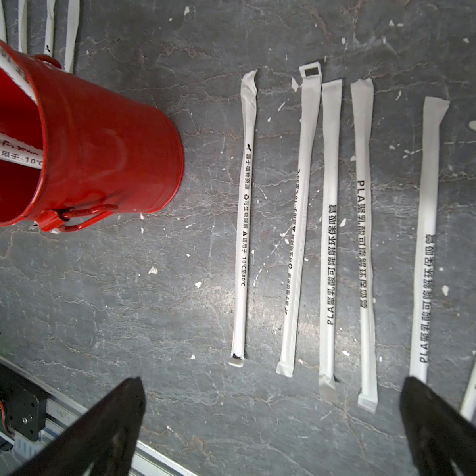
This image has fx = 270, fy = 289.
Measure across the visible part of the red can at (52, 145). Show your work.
Actual span: about 8.4 cm
Opposite edges: (30, 219), (74, 75)
Span in the image = sqrt((74 - 30)^2 + (219 - 75)^2) = 151 px
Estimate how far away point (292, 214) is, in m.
0.217
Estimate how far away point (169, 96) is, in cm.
23.5
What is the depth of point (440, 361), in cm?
20.0
